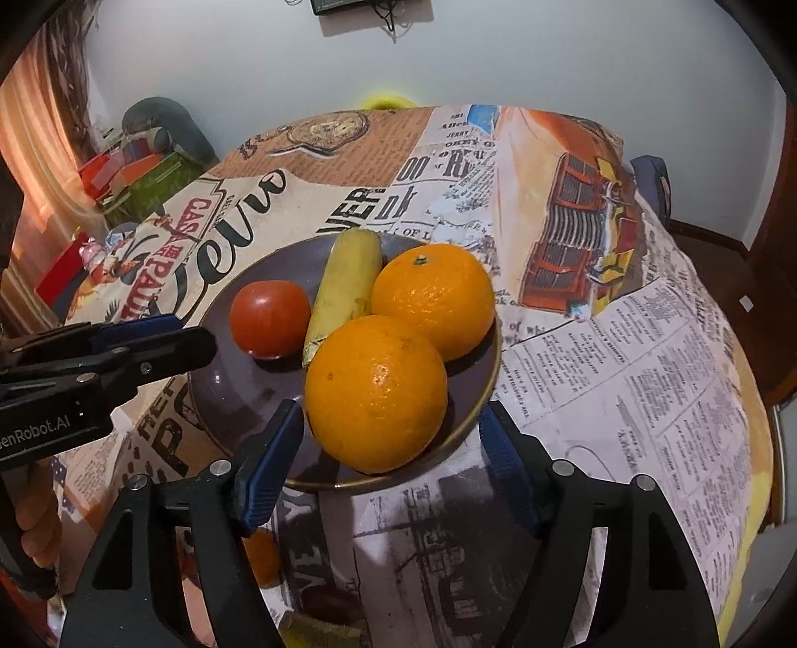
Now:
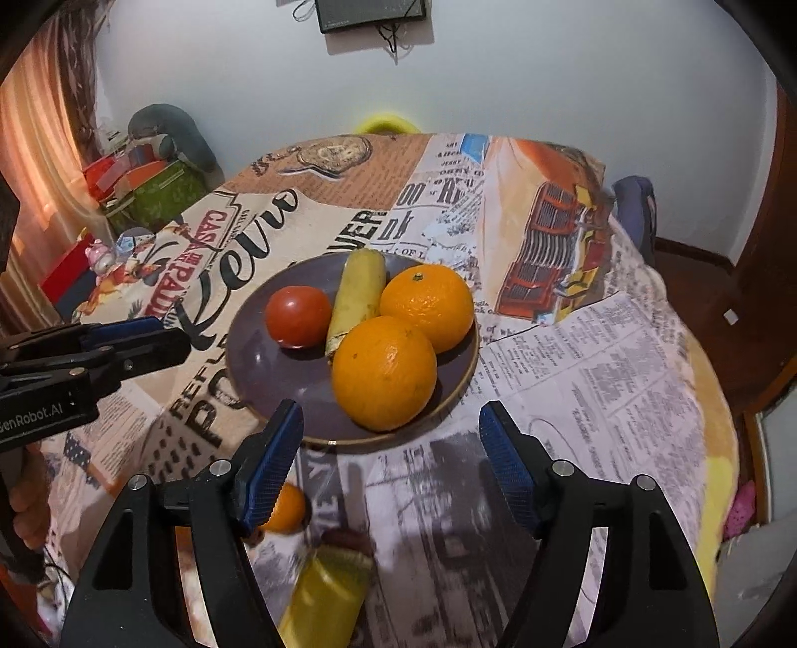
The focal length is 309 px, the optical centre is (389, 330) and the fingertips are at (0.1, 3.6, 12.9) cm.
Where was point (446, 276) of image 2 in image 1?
[456, 258]
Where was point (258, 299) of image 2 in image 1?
[229, 297]
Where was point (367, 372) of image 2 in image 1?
[351, 389]
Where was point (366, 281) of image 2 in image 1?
[356, 268]
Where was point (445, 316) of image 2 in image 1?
[456, 312]
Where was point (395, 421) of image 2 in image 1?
[391, 454]
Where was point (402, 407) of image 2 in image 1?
[399, 435]
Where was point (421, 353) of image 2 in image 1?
[424, 361]
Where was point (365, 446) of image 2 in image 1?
[353, 488]
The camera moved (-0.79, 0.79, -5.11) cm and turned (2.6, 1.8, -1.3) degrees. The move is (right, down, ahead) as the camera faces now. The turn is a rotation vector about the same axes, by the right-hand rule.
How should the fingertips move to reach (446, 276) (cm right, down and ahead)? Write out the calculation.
Same point in image 1: (456, 258)
Lens distortion: small
Corrected for the turn = (456, 258) rotated by (-2.6, -1.8, 1.3) degrees = (447, 274)
Parallax in y = 274 - 276 = -2 px, too small to triangulate
Depth by eye ≈ 20.1 cm
Right of the camera = (x - centre x) · depth / focal length = (446 - 389) · 20.1 / 309 = 3.7 cm
Down from the camera = (y - centre y) · depth / focal length = (276 - 330) · 20.1 / 309 = -3.5 cm
Offset = (right, down, depth) - fingertips = (3.7, -3.5, 20.1) - (0.1, 3.6, 12.9) = (3.6, -7.1, 7.2) cm
Is that point where the fingertips would close? no
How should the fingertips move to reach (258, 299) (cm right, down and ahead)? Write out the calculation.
Same point in image 1: (229, 297)
Lens distortion: too large to triangulate
Depth by eye ≈ 25.6 cm
Right of the camera ≈ -11.6 cm
Down from the camera ≈ -2.7 cm
Offset = (right, down, depth) - fingertips = (-11.6, -2.7, 25.6) - (0.1, 3.6, 12.9) = (-11.7, -6.3, 12.7) cm
Is that point where the fingertips would close? no
